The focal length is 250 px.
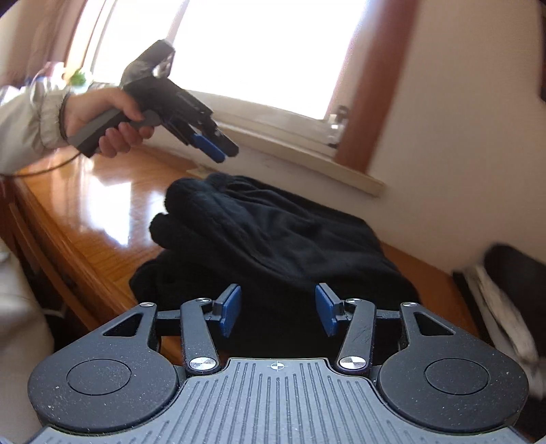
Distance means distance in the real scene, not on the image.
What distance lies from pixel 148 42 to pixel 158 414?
45.05 inches

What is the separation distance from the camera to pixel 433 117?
38.9cm

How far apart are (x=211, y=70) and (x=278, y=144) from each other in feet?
1.36

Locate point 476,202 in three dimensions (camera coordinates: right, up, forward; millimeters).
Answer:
(426, 86, 401)

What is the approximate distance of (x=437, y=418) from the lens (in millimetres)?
36

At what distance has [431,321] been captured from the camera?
7.6 cm

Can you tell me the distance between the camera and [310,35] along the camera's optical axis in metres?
0.52

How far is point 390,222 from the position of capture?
490mm

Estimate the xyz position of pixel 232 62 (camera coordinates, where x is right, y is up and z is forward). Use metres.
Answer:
(-0.115, 0.536, 0.613)

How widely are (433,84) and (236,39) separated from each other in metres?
0.57

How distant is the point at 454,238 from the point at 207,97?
2.433ft

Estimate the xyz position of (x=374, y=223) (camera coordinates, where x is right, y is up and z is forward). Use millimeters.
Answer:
(212, 43, 502)

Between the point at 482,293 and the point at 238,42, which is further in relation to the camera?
the point at 238,42

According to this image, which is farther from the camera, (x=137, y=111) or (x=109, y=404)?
(x=137, y=111)

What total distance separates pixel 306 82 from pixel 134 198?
50.8cm

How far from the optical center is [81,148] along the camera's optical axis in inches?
8.99

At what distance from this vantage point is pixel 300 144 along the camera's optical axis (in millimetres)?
603

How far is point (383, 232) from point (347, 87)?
0.36 meters

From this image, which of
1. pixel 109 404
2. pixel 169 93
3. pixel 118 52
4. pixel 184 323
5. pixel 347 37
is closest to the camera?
pixel 109 404

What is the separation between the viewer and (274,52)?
1.861 ft

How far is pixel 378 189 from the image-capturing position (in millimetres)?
469

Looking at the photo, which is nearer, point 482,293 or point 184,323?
point 184,323

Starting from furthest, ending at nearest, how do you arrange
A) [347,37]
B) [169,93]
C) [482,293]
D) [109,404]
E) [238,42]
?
[238,42] > [347,37] > [482,293] > [169,93] > [109,404]
